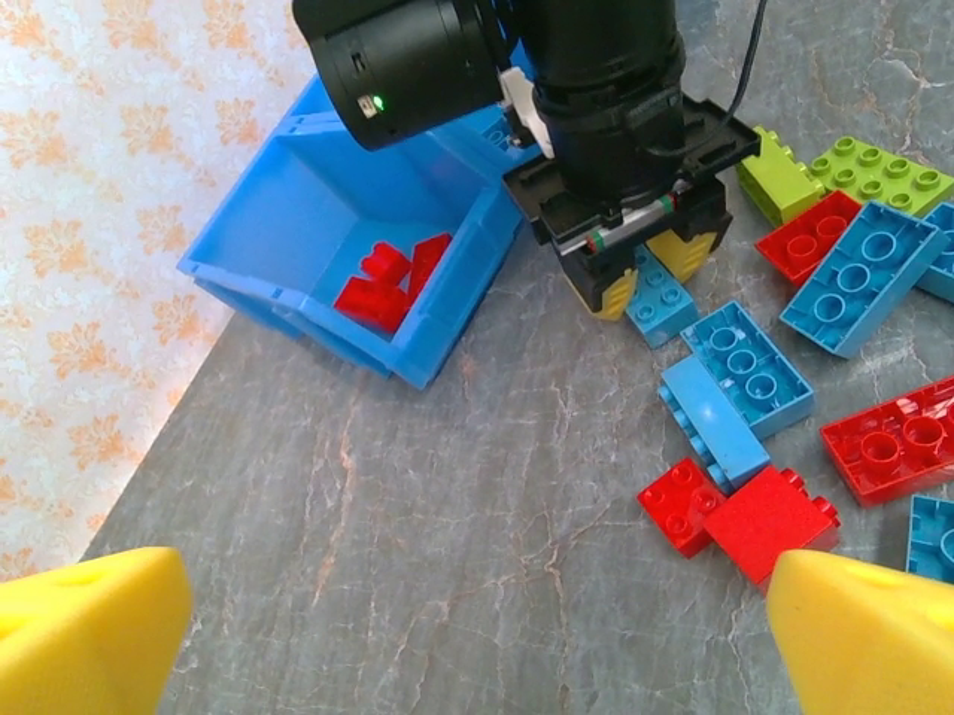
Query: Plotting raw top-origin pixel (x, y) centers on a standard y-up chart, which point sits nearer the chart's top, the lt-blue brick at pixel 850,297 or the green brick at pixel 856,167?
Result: the lt-blue brick
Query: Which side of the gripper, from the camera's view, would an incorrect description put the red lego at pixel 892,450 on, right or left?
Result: left
